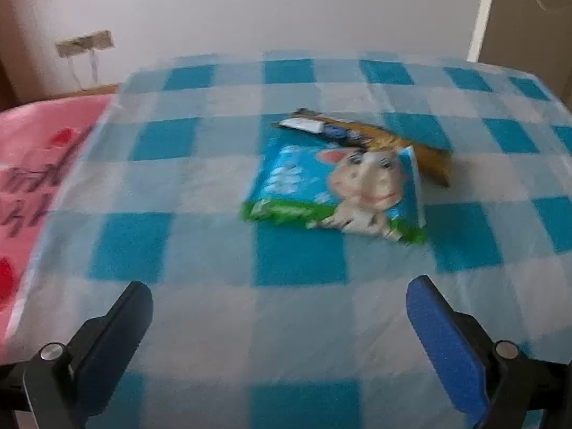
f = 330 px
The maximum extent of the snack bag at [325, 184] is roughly 11.0 centimetres.
